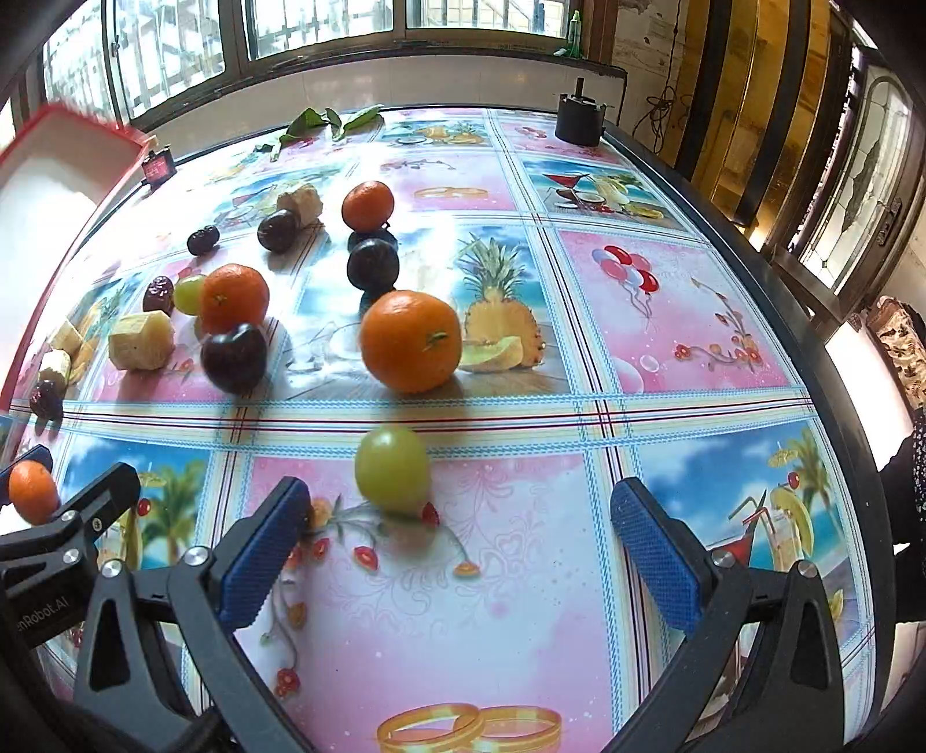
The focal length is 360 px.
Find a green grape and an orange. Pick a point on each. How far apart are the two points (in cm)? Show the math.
Green grape: pixel (390, 461), depth ≈ 9.8 cm
Orange: pixel (410, 338), depth ≈ 11.8 cm
Difference across the image ≈ 3.7 cm
Depth difference = 11.8 - 9.8 = 2.0 cm
Distance = √(difference across the image² + depth difference²) = √(3.7² + 2.0²) = 4.2 cm
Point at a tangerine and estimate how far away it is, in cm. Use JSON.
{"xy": [368, 207], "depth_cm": 19.2}
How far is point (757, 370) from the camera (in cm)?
14.5
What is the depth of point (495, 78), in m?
0.852
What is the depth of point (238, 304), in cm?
13.0
